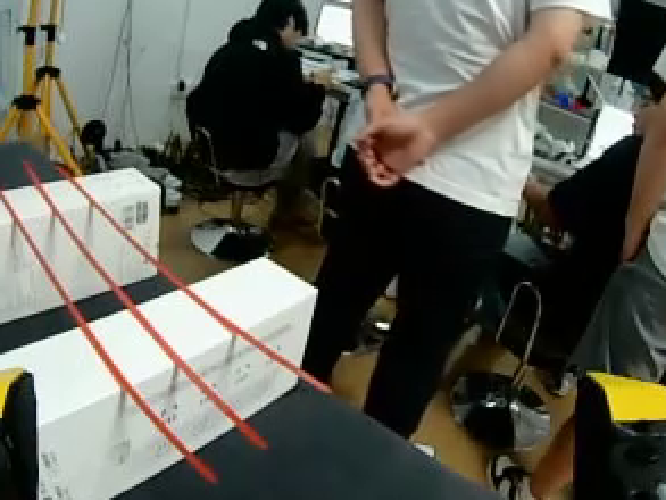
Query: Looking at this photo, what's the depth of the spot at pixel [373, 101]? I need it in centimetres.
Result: That's 81.3 cm.
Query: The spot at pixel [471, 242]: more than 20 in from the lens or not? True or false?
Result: True.
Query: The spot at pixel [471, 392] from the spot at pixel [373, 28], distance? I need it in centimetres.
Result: I get 117.9 cm.
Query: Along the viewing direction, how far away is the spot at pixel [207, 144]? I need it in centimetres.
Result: It's about 175.0 cm away.
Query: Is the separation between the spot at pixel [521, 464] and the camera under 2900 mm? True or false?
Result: True.
